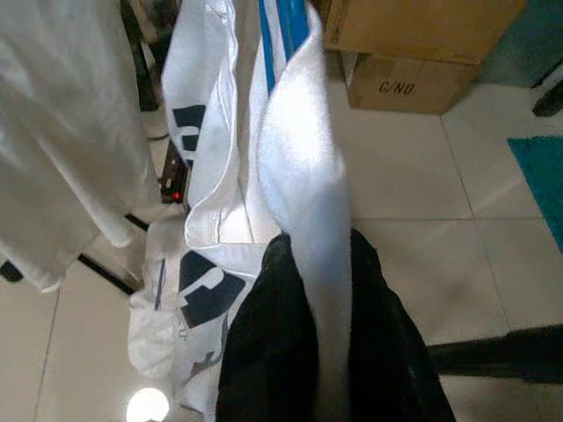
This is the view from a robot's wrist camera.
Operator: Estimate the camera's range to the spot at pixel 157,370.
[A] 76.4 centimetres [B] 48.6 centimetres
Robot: [A] 76.4 centimetres
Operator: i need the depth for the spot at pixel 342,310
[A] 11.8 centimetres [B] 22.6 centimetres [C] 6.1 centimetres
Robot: [C] 6.1 centimetres
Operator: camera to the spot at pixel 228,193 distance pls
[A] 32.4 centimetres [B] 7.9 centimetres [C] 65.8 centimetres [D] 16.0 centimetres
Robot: [D] 16.0 centimetres
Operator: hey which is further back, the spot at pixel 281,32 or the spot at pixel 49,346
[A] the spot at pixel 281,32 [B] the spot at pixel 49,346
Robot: [B] the spot at pixel 49,346
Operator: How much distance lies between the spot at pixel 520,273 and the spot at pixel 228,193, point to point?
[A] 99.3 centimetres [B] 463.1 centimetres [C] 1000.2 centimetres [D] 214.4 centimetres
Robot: [A] 99.3 centimetres
